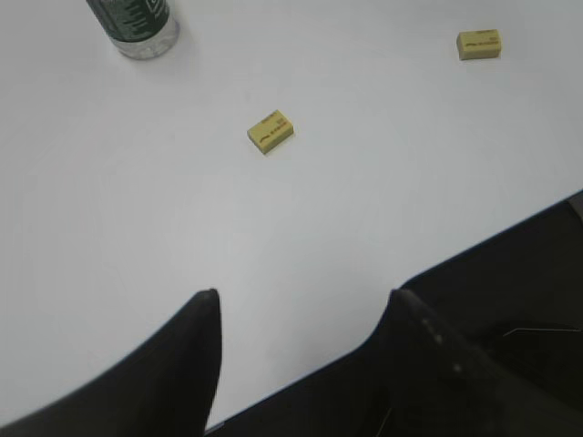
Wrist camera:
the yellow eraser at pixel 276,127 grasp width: 2 cm
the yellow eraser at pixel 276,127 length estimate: 3 cm
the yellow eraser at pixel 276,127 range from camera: 36 cm
